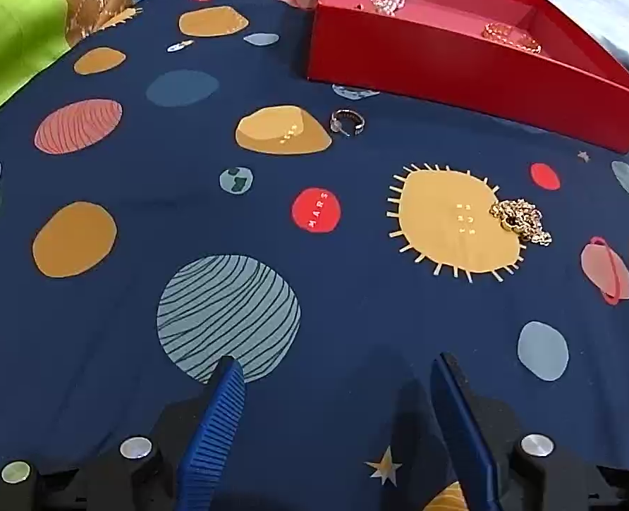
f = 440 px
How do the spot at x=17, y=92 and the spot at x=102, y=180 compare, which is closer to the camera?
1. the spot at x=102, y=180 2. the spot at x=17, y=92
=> 1
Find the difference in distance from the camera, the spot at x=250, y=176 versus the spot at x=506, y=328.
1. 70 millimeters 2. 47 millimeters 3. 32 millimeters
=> 3
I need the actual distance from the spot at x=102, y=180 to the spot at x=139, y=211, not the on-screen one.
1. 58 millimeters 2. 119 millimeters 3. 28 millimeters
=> 3
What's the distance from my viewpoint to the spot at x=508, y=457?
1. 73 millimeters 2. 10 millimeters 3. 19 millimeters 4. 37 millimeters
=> 1
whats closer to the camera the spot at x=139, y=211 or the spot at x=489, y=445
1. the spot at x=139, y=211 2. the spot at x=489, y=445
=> 2
